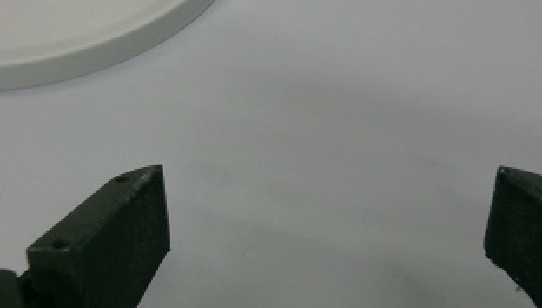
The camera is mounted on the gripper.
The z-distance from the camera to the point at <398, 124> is 14.7 cm.
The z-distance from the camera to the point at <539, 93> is 15.8 cm.
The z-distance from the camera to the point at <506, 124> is 14.8 cm.
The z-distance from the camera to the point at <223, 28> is 17.4 cm.
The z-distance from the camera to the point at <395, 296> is 11.1 cm.
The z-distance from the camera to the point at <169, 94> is 15.2 cm.
